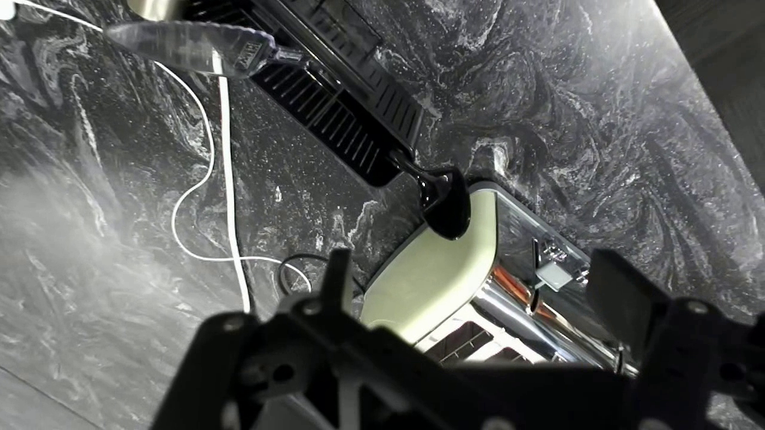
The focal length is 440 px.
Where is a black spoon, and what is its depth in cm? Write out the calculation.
Location: (444, 197)
Edge pixels: (420, 196), (460, 173)
Size in pixels = sqrt((460 - 420)^2 + (196 - 173)^2) = 46 px
Physical size: about 4.2 cm
Distance = focal length * physical size / size in pixels = 440 * 4.2 / 46 = 40.2 cm
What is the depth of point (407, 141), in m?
0.409
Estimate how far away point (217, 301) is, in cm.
72.9
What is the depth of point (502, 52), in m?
0.456
